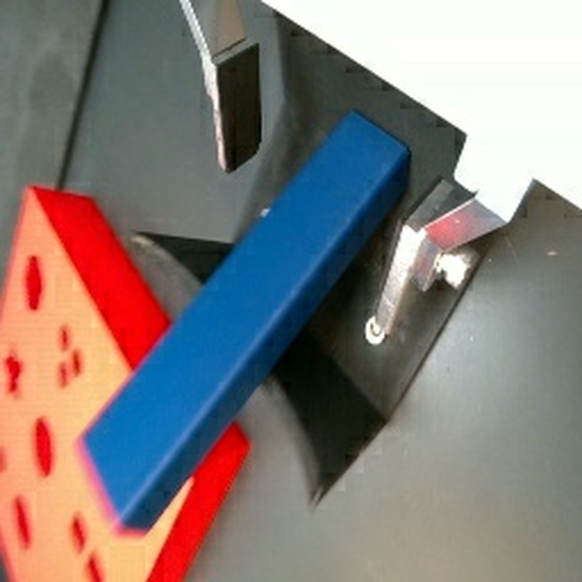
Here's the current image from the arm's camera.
[request] Can you tell how far pixel 255,528 is from the camera in mm? Answer in a sentence.
[reply] It's roughly 225 millimetres from the lens.
[request] Can you tell how far pixel 380,376 is from the camera in mm? Answer in a sentence.
[reply] It's roughly 172 millimetres from the lens.
[request] Can you tell how far pixel 246,273 is from the camera in mm? Answer in a sentence.
[reply] It's roughly 139 millimetres from the lens.
[request] Can you tell how far pixel 142,376 is from the camera in mm? Answer in a sentence.
[reply] It's roughly 131 millimetres from the lens.
[request] Can you tell how far pixel 67,326 is from the camera in mm? Answer in a sentence.
[reply] It's roughly 255 millimetres from the lens.
[request] Can you tell how far pixel 62,233 is from the camera in mm? Answer in a sentence.
[reply] It's roughly 263 millimetres from the lens.
